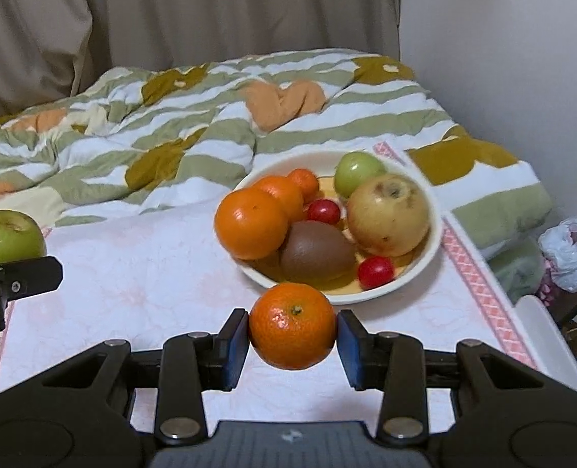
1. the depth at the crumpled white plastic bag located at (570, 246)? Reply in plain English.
Seen from the camera, the crumpled white plastic bag located at (570, 246) lies at a depth of 63.5 cm.
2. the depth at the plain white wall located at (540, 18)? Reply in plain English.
Seen from the camera, the plain white wall located at (540, 18) lies at a depth of 58.5 cm.
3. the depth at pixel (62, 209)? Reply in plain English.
Seen from the camera, pixel (62, 209) lies at a depth of 72.0 cm.
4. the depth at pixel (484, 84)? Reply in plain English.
Seen from the camera, pixel (484, 84) lies at a depth of 87.6 cm.
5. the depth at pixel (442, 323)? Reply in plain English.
Seen from the camera, pixel (442, 323) lies at a depth of 28.6 cm.
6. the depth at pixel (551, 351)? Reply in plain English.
Seen from the camera, pixel (551, 351) lies at a depth of 22.6 cm.
